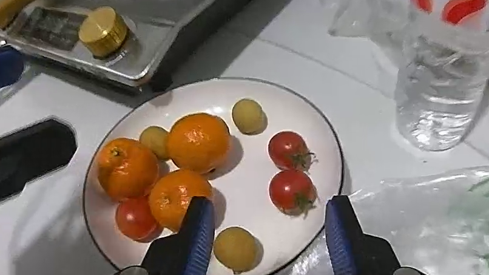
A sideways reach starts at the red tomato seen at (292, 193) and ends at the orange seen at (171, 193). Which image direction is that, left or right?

left

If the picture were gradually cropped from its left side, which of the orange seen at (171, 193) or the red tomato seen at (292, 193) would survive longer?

the red tomato

